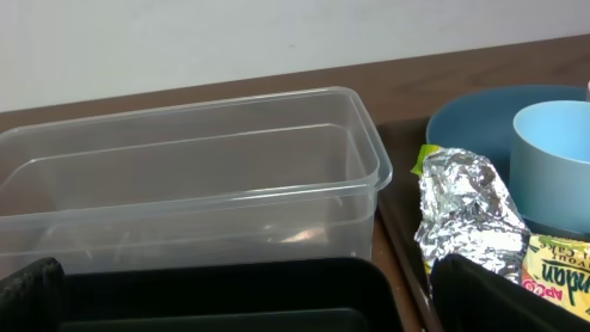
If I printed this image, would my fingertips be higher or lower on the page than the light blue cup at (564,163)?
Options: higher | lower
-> lower
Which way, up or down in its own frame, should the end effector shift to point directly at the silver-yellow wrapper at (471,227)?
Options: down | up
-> down
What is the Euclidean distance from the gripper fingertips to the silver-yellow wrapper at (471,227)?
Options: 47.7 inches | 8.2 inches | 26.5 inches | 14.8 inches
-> 8.2 inches
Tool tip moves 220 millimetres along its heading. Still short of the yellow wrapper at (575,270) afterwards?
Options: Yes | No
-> No
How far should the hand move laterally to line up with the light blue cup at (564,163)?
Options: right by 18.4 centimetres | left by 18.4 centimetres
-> right by 18.4 centimetres
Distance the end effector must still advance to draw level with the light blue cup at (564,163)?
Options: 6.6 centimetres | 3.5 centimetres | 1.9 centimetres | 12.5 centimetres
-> 12.5 centimetres
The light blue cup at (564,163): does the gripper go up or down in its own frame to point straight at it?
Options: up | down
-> down
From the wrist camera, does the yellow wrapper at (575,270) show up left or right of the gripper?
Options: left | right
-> right
